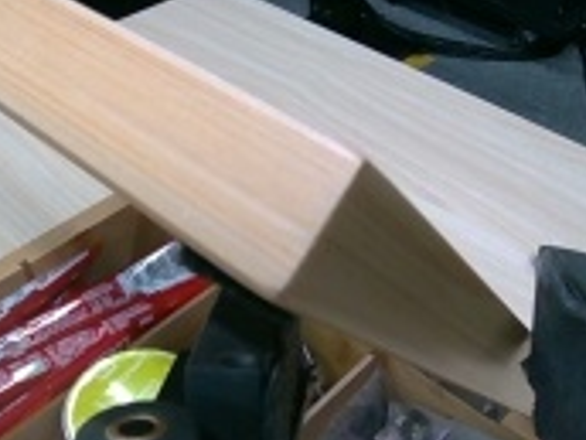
(1) How far away from the viewer does the point at [352, 438] sit? Reply in plain English.
Solution: The point at [352, 438] sits 0.269 m from the camera.
(2) camera to the lid at [56, 66] distance pls
Reply in plain English.
Solution: The lid at [56, 66] lies at roughly 0.083 m from the camera.
(3) Say the depth of the point at [219, 434]. Reply in plain English.
Solution: Measured from the camera, the point at [219, 434] is 0.071 m away.
(4) How far does the camera sit from the point at [546, 335]? Reply in plain English.
Solution: The point at [546, 335] sits 0.090 m from the camera.
(5) What's the z-distance of the point at [335, 274] from the camera? Reply in plain English.
Solution: The point at [335, 274] sits 0.065 m from the camera.
(6) Tell me the distance from the viewpoint to the point at [39, 5]. Reply in plain English.
Solution: Along the camera's viewing axis, the point at [39, 5] is 0.088 m out.
(7) In this image, which is closer: the point at [540, 370] or the point at [478, 107]? Reply in plain English.
Solution: Between the point at [540, 370] and the point at [478, 107], the one closer to the camera is the point at [540, 370].
(8) Give the 3D distance separating the point at [219, 434] and the lid at [56, 66]. Reply in plain English.
Solution: The point at [219, 434] and the lid at [56, 66] are 0.043 m apart.
